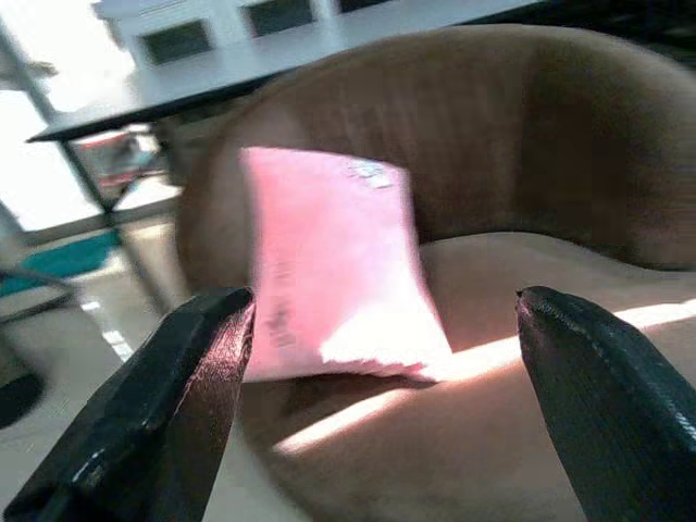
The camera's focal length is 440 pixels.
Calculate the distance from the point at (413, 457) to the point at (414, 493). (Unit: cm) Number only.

3.9

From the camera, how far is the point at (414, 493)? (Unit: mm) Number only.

519

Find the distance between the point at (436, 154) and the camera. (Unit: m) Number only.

0.833

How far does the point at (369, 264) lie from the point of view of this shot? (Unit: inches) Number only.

23.0

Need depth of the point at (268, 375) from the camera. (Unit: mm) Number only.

545

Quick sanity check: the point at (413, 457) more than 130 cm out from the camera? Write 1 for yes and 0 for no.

0

